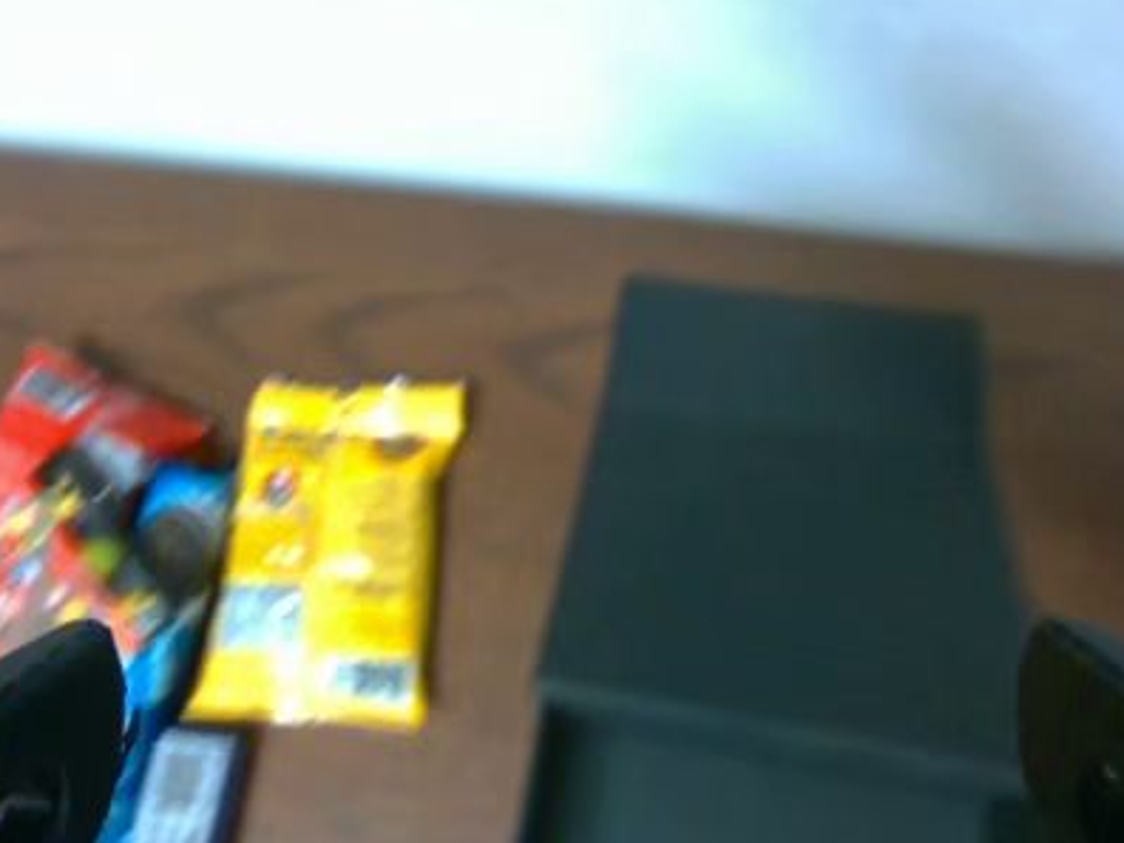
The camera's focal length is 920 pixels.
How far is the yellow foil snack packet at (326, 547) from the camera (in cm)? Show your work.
True size ≈ 16.5 cm
Edges: (304, 718), (348, 389)
Size in the image = √((348 - 304)² + (718 - 389)²) = 332 px
Depth = focal length · true size / size in the image = 920 · 16.5 / 332 = 45.7 cm
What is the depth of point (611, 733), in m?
0.423
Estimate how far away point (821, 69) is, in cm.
47.5
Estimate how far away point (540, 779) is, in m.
0.408
